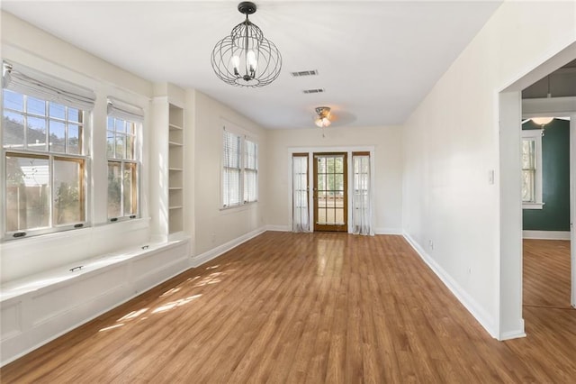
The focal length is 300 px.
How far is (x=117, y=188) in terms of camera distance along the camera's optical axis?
3883 millimetres

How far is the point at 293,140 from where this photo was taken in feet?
26.9

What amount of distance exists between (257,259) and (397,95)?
368cm

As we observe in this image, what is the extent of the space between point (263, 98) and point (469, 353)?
4490 mm

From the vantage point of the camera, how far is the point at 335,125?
25.2 ft

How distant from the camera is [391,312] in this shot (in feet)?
10.0

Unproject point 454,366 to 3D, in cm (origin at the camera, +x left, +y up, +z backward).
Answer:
(-121, -127, -215)

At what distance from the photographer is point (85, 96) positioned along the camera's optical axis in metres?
3.30

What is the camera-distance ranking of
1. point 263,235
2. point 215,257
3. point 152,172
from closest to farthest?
1. point 152,172
2. point 215,257
3. point 263,235

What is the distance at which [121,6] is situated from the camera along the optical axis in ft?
8.22

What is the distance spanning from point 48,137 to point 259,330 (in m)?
2.81

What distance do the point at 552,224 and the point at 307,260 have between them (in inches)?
227

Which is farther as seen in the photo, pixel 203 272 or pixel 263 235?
pixel 263 235

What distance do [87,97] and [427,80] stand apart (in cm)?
439

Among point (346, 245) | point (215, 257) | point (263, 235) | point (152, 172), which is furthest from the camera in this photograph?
point (263, 235)

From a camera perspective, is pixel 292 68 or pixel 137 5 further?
pixel 292 68

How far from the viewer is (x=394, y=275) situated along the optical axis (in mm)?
4305

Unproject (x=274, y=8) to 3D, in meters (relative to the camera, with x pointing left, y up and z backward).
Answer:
(0.11, 1.55, -2.50)

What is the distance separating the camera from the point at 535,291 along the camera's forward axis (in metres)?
3.59

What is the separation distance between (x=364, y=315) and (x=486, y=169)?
5.97 feet

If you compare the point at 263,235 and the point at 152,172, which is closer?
the point at 152,172

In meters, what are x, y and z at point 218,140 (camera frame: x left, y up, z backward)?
(1.30, 0.97, -5.54)

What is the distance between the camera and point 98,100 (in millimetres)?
3500
